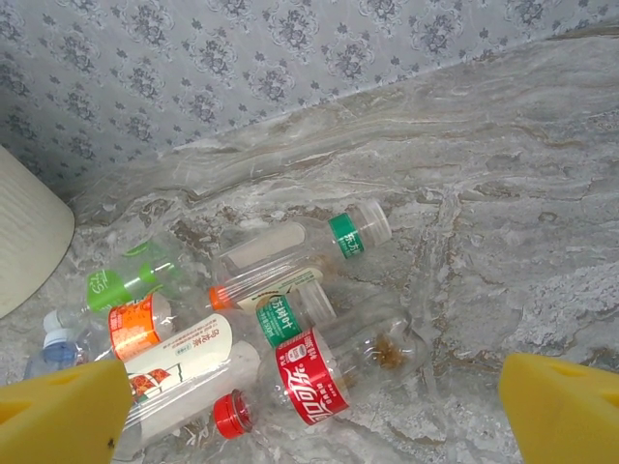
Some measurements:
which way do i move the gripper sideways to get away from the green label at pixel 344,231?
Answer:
Left.
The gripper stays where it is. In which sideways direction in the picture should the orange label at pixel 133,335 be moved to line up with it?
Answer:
Right.
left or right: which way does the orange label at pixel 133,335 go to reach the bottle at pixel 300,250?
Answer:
Right.
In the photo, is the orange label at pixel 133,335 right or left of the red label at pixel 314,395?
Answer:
Left.
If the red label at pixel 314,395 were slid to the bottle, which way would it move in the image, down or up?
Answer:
Up.
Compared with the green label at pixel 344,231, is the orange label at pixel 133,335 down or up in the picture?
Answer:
Down.
